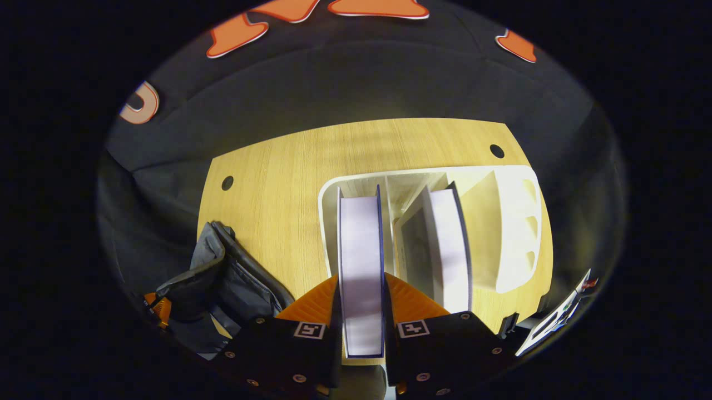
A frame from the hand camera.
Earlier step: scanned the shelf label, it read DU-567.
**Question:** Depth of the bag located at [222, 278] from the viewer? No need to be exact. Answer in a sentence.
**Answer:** In camera coordinates, the bag located at [222, 278] has a depth of 13 inches.

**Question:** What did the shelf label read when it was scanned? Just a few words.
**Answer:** It read DU-567

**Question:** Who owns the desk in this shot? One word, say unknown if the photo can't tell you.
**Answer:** Unknown

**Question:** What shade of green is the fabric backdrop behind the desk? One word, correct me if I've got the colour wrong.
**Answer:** Black

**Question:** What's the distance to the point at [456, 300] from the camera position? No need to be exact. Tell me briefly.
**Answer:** The point at [456, 300] is at a depth of 5 inches.

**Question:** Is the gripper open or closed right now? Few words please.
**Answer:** Closed around a book

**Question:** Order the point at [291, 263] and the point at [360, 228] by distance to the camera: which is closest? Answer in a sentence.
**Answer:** From the camera's viewpoint, the closer of the point at [291, 263] and the point at [360, 228] is the point at [360, 228].

